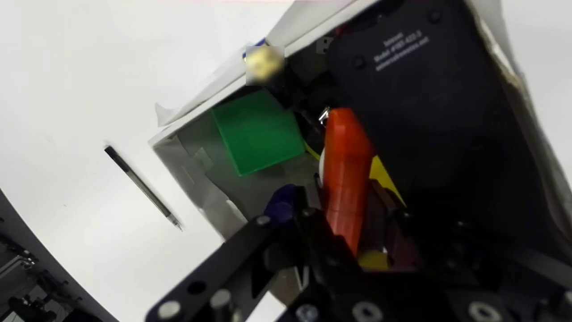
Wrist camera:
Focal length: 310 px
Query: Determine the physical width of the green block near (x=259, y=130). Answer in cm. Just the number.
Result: 4.6
